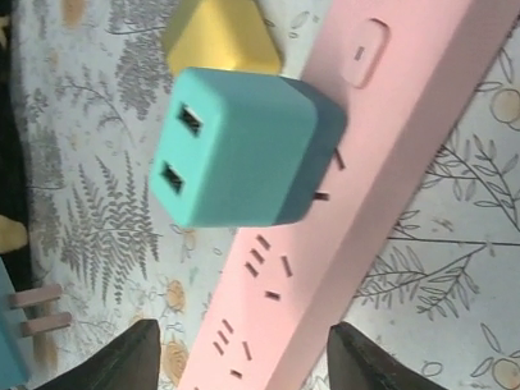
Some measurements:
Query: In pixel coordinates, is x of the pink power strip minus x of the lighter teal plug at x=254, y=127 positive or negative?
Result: Positive
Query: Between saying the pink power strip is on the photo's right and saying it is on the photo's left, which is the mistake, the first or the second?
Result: The second
